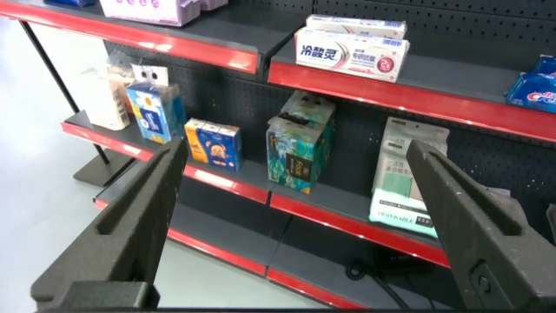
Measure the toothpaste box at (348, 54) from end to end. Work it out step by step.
True size ≈ 18.4 cm
Edges: (296, 48), (402, 61)
Apparent size = √((402 - 296)² + (61 - 48)²) = 107 px
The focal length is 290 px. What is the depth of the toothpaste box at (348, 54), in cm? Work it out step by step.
Distance from the camera = focal length × true size / apparent size = 290 × 18.4 / 107 = 49.9 cm
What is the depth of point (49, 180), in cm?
149.7
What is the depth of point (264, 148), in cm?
94.1
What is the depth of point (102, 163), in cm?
152.2
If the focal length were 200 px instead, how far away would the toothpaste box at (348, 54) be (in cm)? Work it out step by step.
Distance from the camera = focal length × true size / apparent size = 200 × 18.4 / 107 = 34.4 cm
